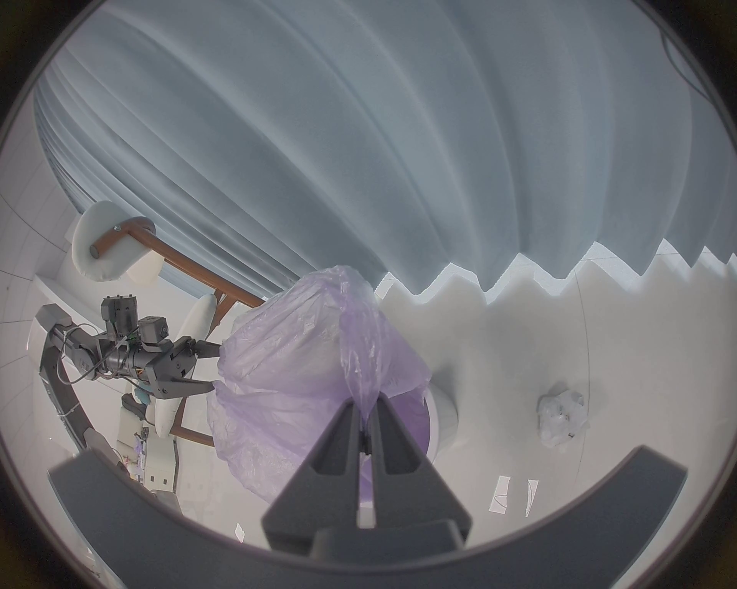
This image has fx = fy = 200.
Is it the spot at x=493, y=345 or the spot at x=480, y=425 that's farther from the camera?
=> The spot at x=493, y=345
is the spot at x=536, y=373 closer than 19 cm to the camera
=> No
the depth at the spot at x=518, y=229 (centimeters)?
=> Roughly 34.4 cm
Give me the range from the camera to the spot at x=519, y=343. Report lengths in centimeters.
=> Roughly 34.8 cm
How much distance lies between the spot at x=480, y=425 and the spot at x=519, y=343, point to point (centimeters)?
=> Roughly 18.6 cm
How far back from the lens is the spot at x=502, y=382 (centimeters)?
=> Roughly 33.6 cm
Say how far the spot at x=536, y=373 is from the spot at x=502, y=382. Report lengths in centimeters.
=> Roughly 7.1 cm
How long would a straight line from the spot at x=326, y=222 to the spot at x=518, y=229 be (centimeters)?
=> Roughly 43.2 cm
